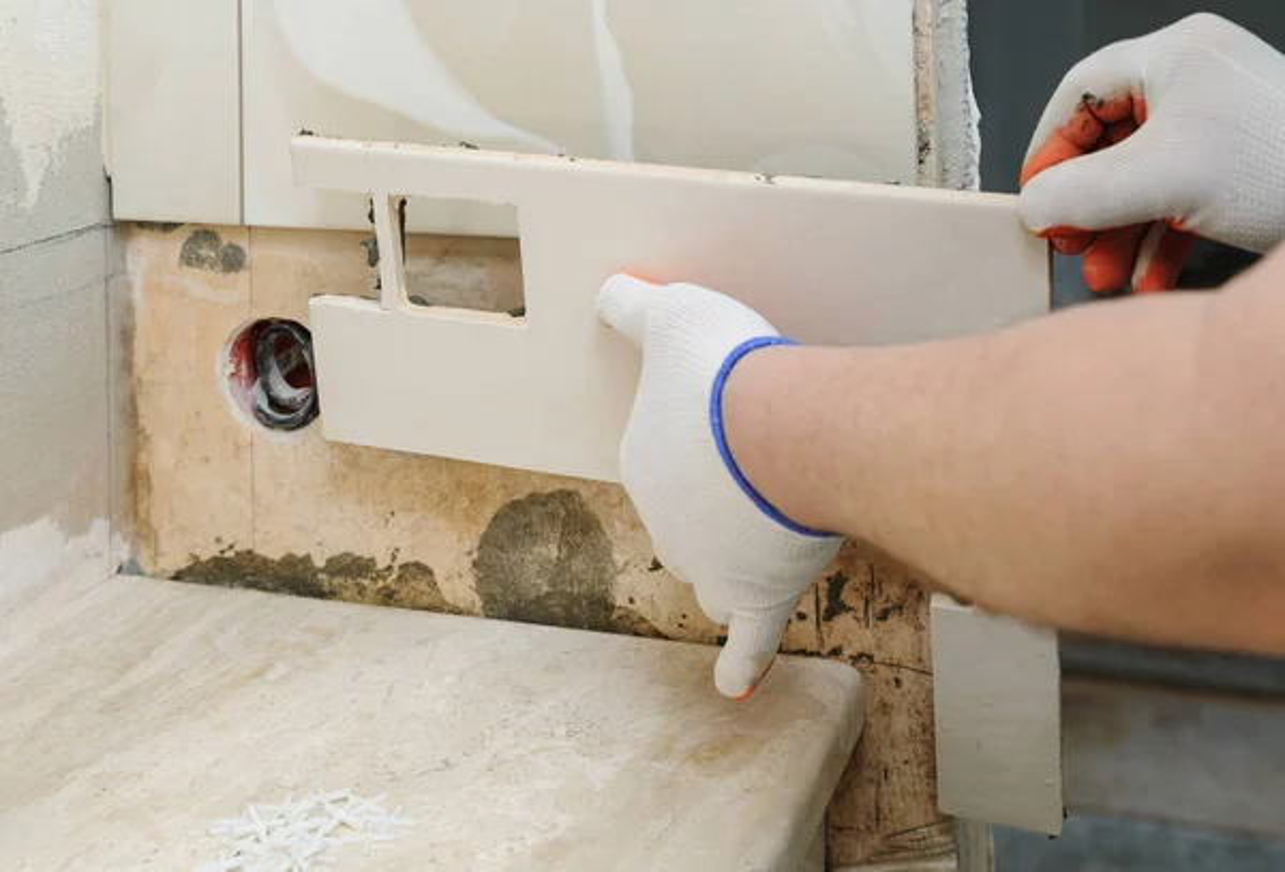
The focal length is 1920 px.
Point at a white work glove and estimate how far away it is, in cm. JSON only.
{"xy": [705, 470], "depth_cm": 83.7}
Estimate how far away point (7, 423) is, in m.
1.00
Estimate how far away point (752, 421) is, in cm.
80.6
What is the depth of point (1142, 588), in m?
0.68
